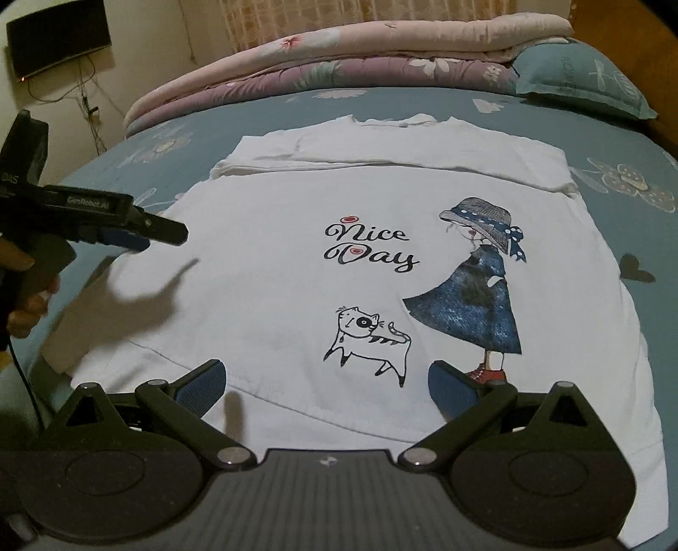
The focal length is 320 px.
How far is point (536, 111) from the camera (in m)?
0.50
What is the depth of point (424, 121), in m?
0.42
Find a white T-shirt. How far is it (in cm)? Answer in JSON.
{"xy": [262, 305], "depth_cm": 20.2}
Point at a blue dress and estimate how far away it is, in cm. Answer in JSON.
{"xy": [475, 296], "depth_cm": 17.9}
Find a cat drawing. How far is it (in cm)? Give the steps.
Pixel: (368, 339)
Endpoints: (336, 332), (407, 356)
Span in pixels = √((407 − 336)² + (356 − 332)²) = 75 px
Actual span ≈ 4.1 cm
Distance = focal length × actual span ÷ span in pixels = 320 × 4.1 ÷ 75 = 17.5 cm
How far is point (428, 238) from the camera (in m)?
0.22
